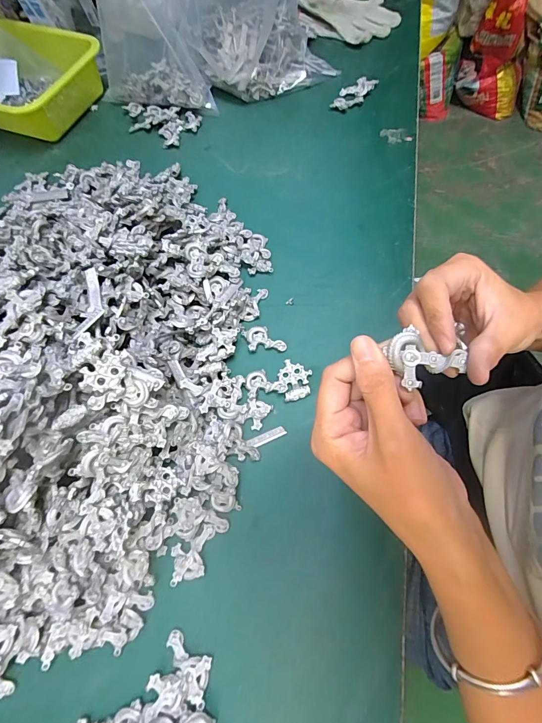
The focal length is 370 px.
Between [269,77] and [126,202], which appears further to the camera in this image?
[269,77]

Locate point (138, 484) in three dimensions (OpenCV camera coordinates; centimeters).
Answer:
(-10.9, 9.9, 33.3)

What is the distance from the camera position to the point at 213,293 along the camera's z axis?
0.423 meters

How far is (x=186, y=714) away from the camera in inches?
11.70

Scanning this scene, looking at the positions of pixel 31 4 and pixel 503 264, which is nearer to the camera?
pixel 31 4

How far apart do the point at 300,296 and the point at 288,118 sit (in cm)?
31.7

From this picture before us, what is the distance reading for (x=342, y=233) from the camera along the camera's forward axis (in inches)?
17.65

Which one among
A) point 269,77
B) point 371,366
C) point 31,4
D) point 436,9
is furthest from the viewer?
point 436,9

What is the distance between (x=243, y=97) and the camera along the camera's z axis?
0.565m

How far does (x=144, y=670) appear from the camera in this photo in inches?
12.65

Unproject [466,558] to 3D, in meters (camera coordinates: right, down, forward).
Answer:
(0.095, 0.093, 0.179)

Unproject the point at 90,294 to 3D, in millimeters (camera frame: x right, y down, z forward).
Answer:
(-165, -66, 354)

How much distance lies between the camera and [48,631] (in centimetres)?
33.1

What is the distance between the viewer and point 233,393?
0.381 metres

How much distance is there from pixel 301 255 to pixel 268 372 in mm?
160

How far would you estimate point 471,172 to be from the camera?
1.398 m

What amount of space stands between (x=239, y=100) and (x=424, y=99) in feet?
4.507

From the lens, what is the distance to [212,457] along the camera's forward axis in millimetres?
350

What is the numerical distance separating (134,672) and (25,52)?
2.978ft

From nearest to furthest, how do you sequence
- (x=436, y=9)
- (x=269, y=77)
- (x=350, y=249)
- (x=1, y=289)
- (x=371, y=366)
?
1. (x=371, y=366)
2. (x=1, y=289)
3. (x=350, y=249)
4. (x=269, y=77)
5. (x=436, y=9)

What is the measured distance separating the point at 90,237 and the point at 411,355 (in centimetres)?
34.2

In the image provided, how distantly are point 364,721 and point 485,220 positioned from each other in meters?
1.496

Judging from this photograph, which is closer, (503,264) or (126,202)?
(126,202)
